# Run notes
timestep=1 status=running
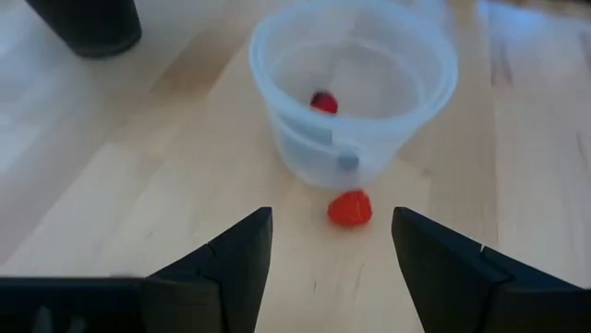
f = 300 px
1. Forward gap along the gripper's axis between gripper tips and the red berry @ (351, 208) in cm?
7.2 cm in the pointing direction.
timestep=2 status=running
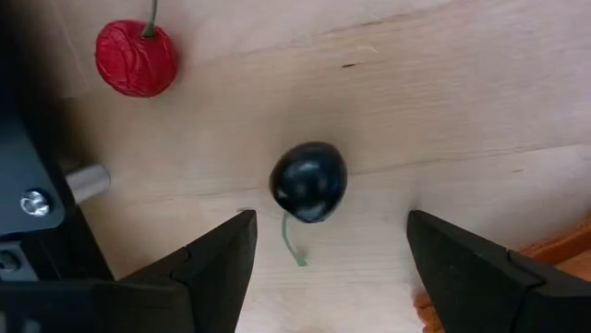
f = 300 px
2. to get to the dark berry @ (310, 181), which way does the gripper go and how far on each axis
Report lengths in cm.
Looks like 0.6 cm left, 2.0 cm up and 1.1 cm back.
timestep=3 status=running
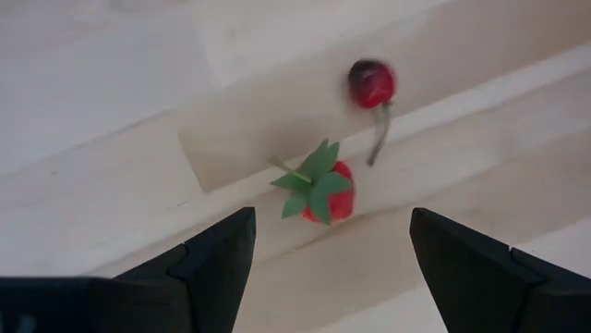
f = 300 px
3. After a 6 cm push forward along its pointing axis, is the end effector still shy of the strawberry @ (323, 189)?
no
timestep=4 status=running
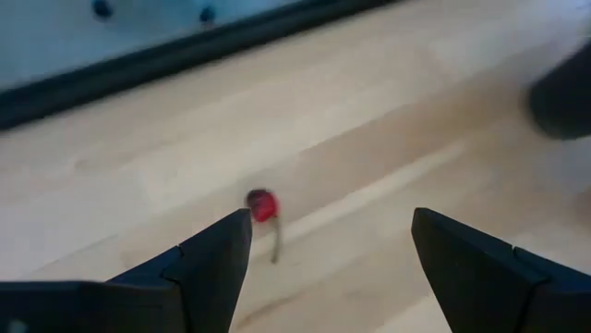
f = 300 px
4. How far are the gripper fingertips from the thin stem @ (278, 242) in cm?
11.9 cm, roughly.
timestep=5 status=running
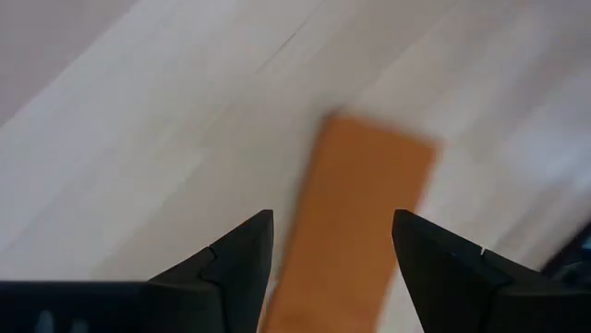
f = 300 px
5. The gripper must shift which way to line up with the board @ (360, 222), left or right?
Right, as far as I can tell.
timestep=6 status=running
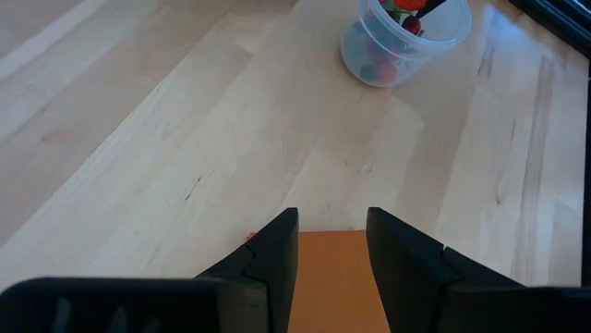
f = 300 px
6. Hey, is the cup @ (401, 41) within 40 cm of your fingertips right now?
yes
